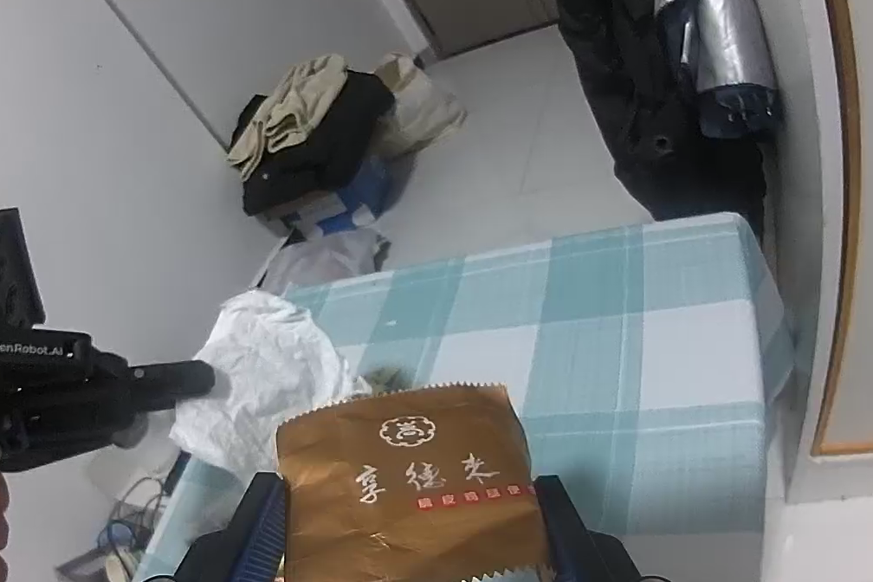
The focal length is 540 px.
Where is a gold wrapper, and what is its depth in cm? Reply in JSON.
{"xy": [412, 494], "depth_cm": 10.2}
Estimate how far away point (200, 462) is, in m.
0.445
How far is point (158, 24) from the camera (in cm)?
121.4
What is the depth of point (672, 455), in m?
0.242
